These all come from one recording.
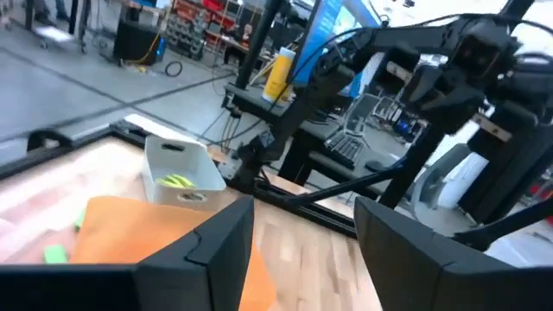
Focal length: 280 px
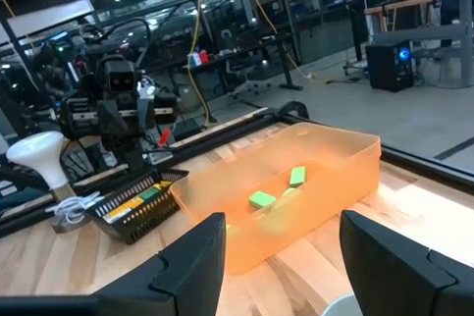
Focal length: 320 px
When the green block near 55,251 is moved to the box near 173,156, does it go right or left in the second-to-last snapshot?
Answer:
right
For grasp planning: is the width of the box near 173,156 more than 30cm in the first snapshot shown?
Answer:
No
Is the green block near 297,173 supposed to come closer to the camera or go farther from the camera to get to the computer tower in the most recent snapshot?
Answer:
farther
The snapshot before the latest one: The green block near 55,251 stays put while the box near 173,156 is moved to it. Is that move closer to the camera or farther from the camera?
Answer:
closer
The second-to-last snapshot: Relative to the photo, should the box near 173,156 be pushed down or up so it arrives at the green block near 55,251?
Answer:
down
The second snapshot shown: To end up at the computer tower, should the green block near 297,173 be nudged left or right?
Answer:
right
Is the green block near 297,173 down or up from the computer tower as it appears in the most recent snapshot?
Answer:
down
